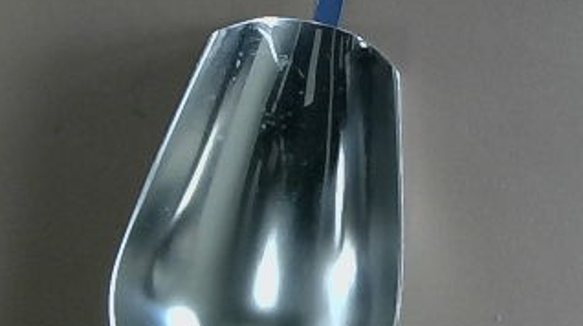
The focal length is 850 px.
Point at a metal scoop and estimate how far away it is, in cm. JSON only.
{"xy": [255, 284], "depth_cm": 30.2}
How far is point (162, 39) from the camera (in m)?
0.329
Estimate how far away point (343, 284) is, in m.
0.302
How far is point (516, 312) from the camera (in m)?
0.328
